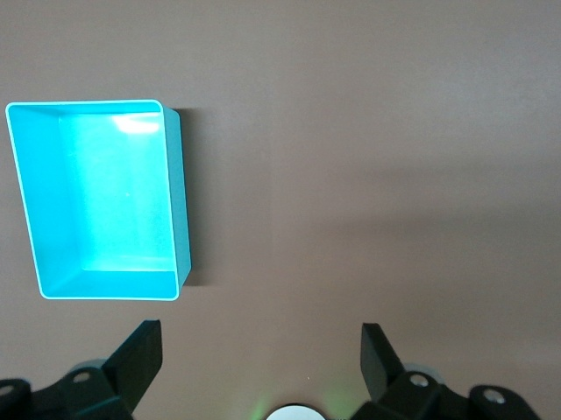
Along the approach vector, what's the offset from the TCP to the bin at (174, 211)?
15.6 in
Relative to the hand, does the bin at (174, 211) fall on the left or right?
Left
